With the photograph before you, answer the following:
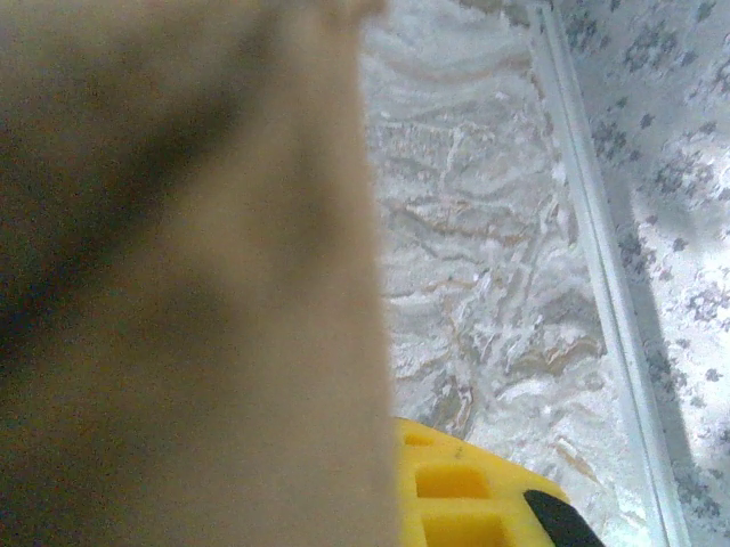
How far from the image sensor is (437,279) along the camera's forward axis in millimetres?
327

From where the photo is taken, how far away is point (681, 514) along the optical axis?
404 mm

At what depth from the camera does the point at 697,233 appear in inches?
14.74

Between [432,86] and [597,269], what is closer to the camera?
[432,86]

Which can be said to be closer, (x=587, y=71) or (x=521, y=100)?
(x=521, y=100)

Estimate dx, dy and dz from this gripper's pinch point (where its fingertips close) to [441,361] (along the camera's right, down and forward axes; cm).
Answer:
(5.3, 2.7, 22.5)

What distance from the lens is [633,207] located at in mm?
426

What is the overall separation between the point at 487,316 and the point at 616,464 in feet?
0.534

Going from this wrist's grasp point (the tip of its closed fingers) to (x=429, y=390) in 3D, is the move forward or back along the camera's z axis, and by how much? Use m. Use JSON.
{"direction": "forward", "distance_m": 0.219}

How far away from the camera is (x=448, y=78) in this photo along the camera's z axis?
355 mm

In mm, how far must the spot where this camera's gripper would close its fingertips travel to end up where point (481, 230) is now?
275

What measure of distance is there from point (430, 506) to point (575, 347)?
1.103 feet

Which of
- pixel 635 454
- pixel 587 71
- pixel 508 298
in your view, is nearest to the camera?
pixel 508 298

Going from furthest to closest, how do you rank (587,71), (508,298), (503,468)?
(587,71), (508,298), (503,468)

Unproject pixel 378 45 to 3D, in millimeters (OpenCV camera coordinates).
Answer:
(9, -176, 340)

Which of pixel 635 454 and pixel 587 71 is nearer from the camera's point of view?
pixel 635 454

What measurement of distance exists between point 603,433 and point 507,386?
0.097 metres

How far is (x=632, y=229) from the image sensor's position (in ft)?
1.413

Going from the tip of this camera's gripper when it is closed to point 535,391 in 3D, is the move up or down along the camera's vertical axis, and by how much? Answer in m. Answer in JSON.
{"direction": "down", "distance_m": 0.054}

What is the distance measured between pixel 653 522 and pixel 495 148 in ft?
1.087

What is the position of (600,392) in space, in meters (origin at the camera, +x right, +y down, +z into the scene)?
(0.189, 0.096, 0.357)

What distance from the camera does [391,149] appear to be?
0.331 m

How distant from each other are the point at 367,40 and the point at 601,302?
0.955 ft

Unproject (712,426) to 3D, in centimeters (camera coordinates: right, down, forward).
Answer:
(30.4, 13.4, 38.7)

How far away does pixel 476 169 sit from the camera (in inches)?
13.81

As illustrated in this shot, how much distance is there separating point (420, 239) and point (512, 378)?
126 mm

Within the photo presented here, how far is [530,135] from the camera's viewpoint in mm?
372
